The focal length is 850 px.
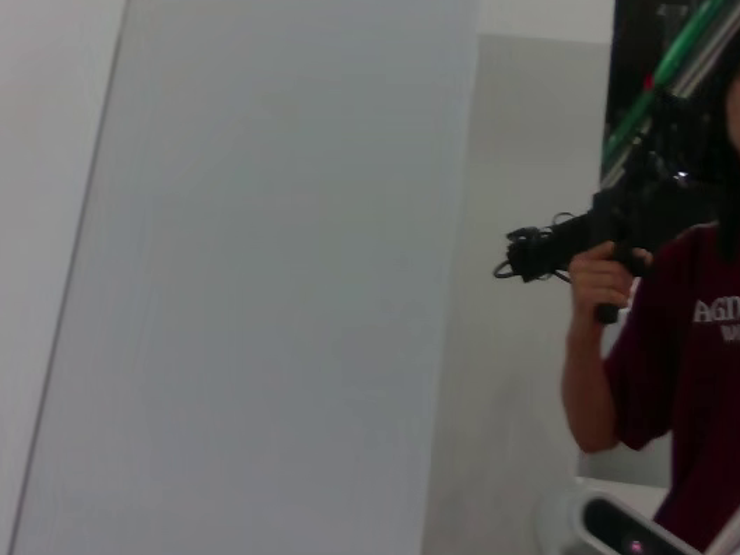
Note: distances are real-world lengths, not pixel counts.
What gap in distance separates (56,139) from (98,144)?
7.1 centimetres

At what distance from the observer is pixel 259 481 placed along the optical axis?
806mm

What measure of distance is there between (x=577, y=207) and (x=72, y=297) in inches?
46.27

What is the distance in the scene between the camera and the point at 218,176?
2.776 feet

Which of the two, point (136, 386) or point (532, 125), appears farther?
point (532, 125)

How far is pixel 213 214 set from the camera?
842 mm

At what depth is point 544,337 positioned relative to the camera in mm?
1717

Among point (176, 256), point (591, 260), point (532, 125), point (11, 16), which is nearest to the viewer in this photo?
point (11, 16)

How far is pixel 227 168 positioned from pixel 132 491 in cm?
32.5

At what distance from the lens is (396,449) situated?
816mm

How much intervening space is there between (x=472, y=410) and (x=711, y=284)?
0.671 m

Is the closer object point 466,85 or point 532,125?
point 466,85

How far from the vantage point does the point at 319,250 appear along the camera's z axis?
840mm

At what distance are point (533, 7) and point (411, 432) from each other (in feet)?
4.095

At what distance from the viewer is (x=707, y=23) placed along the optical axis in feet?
9.930

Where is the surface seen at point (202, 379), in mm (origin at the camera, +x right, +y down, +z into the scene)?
(-162, 99, 820)

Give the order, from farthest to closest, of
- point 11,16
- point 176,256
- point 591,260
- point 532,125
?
point 532,125
point 591,260
point 176,256
point 11,16

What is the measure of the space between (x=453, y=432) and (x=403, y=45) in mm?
983

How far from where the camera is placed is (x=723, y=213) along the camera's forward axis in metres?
1.115

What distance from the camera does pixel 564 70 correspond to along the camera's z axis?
178.1 cm

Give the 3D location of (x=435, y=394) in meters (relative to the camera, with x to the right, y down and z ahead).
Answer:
(0.063, 0.113, 0.827)

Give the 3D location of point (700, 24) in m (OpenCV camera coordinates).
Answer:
(1.156, -0.892, 3.063)
